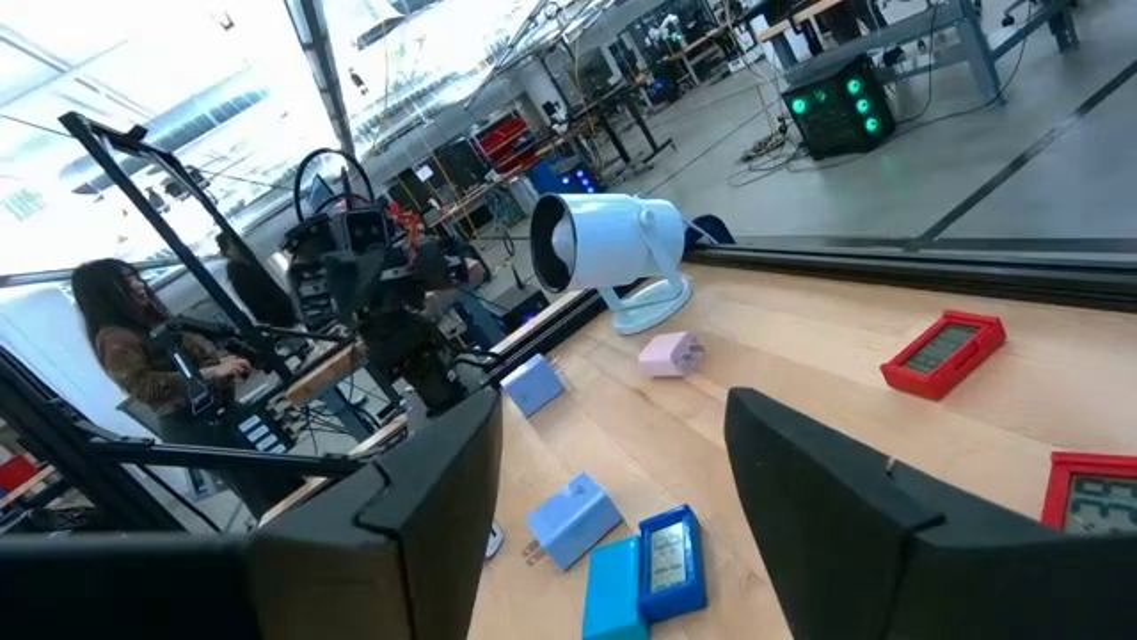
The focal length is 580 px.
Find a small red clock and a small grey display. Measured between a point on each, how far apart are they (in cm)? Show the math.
Small red clock: at (930, 367), depth ≈ 33.7 cm
Small grey display: at (956, 335), depth ≈ 34.4 cm
Gap in the image plane ≈ 2.8 cm
Depth gap = 34.4 − 33.7 = 0.7 cm
Total distance = √(gap in the image plane² + depth gap²) = √(2.8² + 0.7²) = 2.9 cm
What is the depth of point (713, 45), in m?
4.87
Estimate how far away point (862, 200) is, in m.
2.73
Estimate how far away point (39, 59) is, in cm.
340.8
